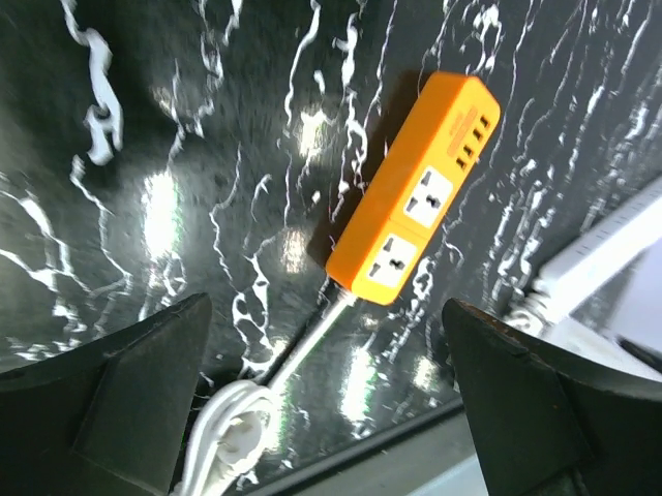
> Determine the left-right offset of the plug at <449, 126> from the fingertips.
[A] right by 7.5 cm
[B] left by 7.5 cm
A
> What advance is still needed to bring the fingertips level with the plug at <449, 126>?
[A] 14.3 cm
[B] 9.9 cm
A
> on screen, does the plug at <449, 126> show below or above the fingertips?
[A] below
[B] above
B
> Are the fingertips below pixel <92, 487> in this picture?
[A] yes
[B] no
B
